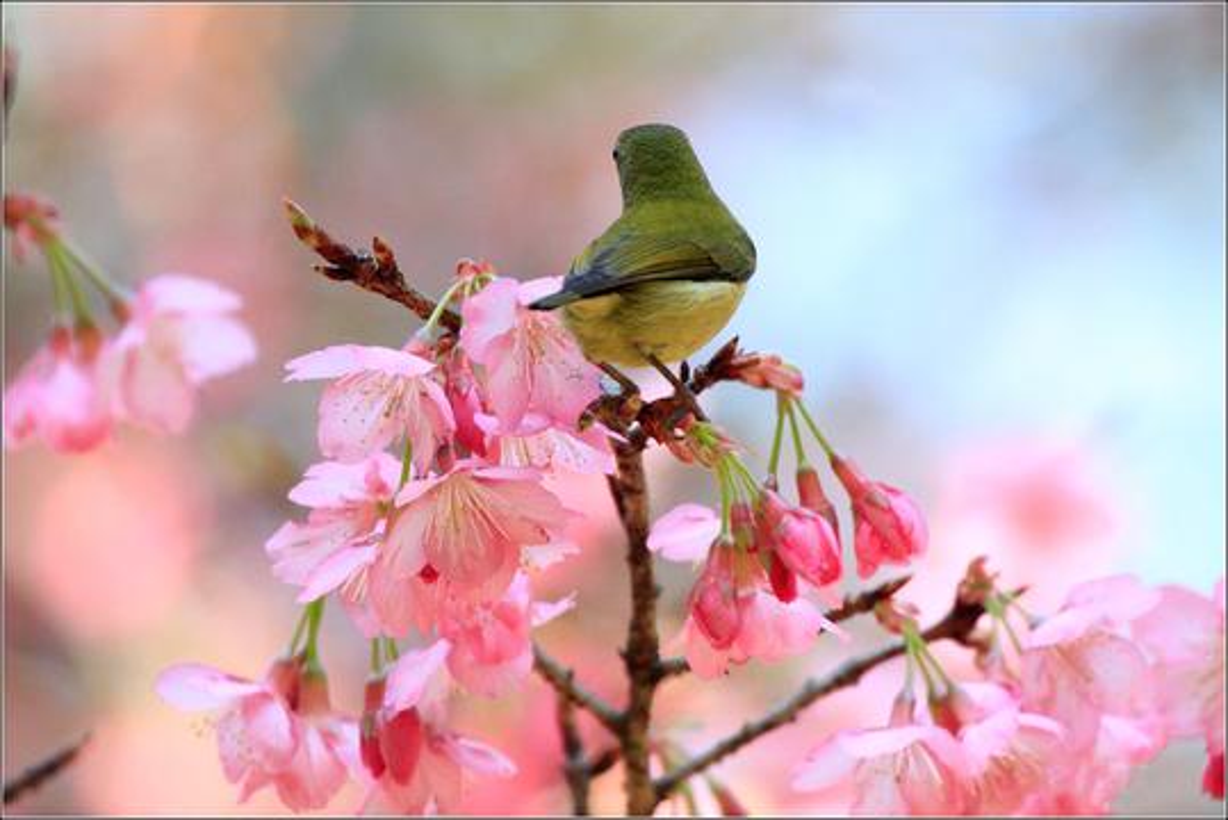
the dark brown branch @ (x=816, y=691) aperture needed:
0.5 cm.
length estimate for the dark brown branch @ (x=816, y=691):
9.2 cm.
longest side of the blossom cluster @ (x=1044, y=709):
10.8 cm.
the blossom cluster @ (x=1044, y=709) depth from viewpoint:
54.4 cm.
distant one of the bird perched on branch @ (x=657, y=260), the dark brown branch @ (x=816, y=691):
The dark brown branch.
